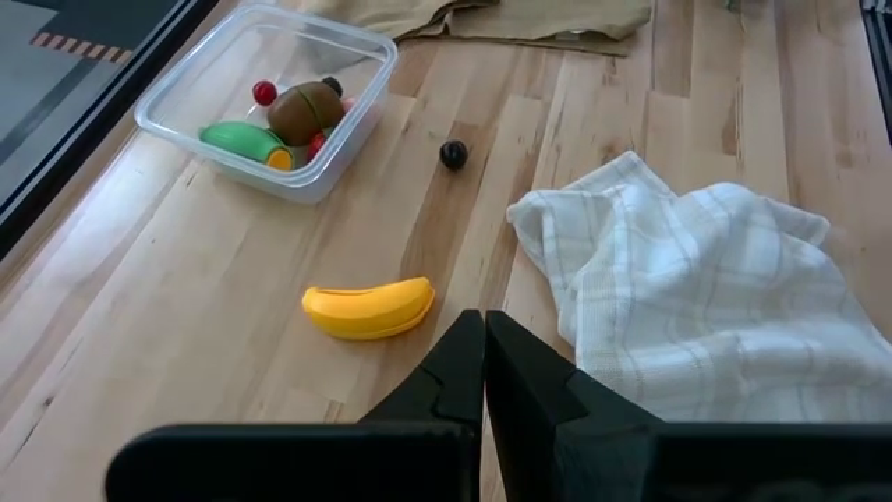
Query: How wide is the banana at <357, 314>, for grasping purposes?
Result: 3.6 centimeters
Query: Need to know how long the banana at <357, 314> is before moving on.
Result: 8.7 centimeters
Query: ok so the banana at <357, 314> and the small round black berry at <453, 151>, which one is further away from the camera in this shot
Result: the small round black berry
